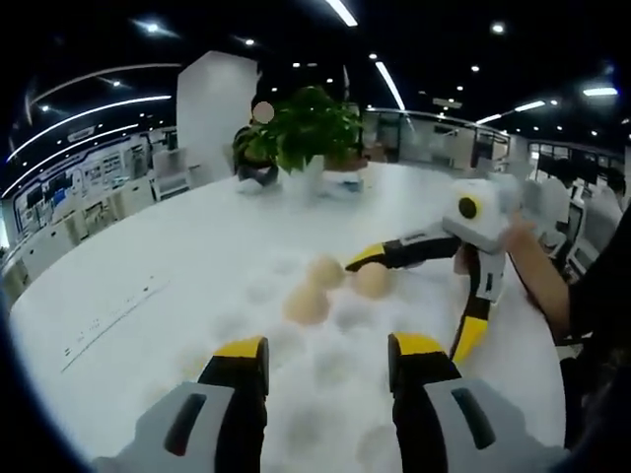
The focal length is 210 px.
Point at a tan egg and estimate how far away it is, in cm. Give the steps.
Position in the image: (373, 278)
Edges: (368, 298), (379, 264)
Apparent span = sqrt((379 - 368)^2 + (298 - 264)^2) = 36 px
True span: about 3.7 cm
Distance = focal length * true span / apparent span = 210 * 3.7 / 36 = 21.6 cm
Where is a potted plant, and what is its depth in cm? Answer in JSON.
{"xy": [314, 128], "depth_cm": 48.3}
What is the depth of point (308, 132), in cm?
48.1
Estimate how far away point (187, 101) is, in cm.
229.3
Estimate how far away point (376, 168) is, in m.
1.246
